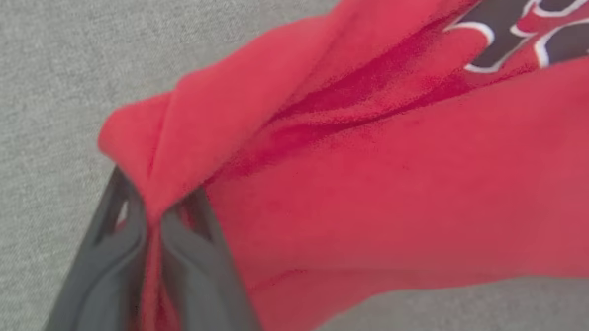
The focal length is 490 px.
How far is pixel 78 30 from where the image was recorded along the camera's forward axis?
7.51 inches

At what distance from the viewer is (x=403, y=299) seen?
190 millimetres

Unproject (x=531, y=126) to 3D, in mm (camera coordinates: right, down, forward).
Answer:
(73, -13, 172)

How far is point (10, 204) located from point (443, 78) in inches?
6.29

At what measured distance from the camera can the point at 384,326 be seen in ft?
0.61

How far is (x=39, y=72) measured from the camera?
180 mm

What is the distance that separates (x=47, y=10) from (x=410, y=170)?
0.16 metres

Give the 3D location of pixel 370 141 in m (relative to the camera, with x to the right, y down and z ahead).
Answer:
(0.023, -0.008, 0.163)

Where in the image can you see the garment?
(440, 166)

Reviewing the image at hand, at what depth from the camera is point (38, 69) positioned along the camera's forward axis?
0.18 metres

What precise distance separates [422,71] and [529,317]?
0.10m

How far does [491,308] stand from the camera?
7.81 inches

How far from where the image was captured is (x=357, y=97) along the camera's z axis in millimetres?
173

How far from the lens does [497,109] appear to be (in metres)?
0.17

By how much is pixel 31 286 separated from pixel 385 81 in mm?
142
